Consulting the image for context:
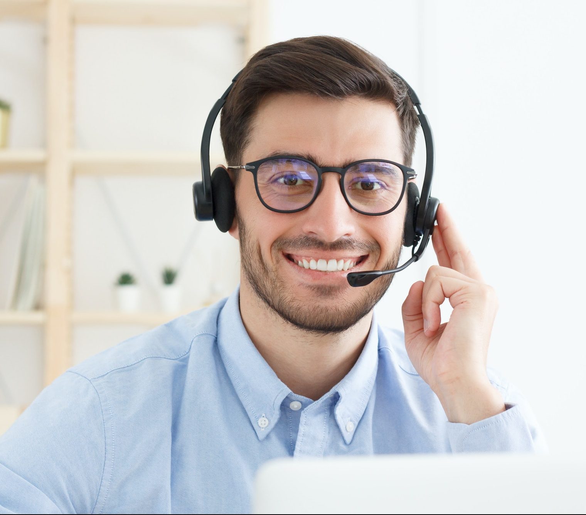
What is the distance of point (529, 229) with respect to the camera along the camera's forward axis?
7.93ft

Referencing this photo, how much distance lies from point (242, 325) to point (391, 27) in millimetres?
1924

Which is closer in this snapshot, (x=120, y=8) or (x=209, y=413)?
(x=209, y=413)

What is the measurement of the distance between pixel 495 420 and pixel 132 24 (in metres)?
2.25

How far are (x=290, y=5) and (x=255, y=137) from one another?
1585 millimetres

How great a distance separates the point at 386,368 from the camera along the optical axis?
1.33 m

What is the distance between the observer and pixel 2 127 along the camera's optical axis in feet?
7.59

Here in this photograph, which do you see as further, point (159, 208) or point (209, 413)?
point (159, 208)

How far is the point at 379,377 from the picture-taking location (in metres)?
1.31

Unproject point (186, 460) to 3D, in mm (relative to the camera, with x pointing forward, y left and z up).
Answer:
(1071, 199, -377)

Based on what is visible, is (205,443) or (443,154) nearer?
(205,443)

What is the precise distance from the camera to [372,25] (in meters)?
2.65

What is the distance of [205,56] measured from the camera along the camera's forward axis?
2555mm

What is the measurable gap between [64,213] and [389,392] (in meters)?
1.56

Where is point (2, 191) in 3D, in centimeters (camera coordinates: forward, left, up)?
(246, 124, 28)

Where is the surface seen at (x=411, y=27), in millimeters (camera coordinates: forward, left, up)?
(2678, -550, 1067)

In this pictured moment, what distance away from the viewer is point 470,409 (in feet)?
3.44

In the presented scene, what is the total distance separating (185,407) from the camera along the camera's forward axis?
1127 millimetres

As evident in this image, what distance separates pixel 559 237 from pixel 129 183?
1.83 m

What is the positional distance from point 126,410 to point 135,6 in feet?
6.01

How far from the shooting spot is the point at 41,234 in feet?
7.54
